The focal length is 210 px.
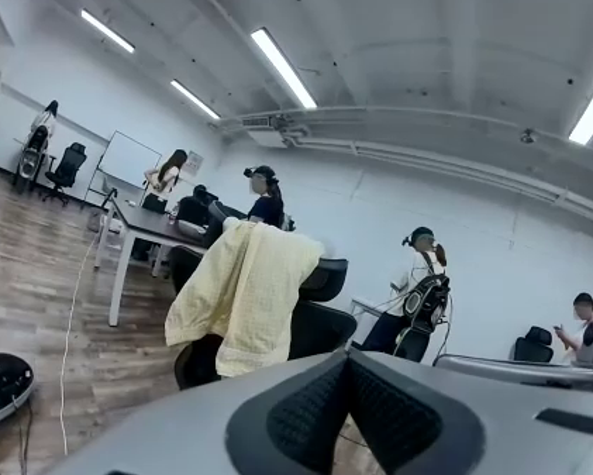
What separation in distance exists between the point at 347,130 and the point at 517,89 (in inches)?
100.44

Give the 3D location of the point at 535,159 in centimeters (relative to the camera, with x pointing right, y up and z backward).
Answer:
(295.7, 108.6, -158.3)

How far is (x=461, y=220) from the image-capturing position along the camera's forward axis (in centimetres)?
225.6

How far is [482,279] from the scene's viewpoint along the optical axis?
192.1 centimetres

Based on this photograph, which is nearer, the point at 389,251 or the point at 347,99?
the point at 389,251

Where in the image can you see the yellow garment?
(244,298)

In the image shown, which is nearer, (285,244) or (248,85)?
(285,244)

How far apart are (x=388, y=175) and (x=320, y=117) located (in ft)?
5.141

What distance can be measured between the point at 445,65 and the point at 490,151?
125.2 centimetres

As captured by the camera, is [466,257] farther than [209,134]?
No

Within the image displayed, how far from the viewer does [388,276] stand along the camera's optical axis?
258.2cm

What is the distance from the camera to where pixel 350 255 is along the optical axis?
2958 millimetres

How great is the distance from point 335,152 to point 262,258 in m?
3.750

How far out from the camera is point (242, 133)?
502.0 cm

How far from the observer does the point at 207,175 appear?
216.09 inches

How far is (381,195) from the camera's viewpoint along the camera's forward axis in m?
2.977

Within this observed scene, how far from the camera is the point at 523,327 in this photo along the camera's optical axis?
4.811ft

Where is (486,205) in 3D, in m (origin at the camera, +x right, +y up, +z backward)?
(2.477, 0.479, -2.111)
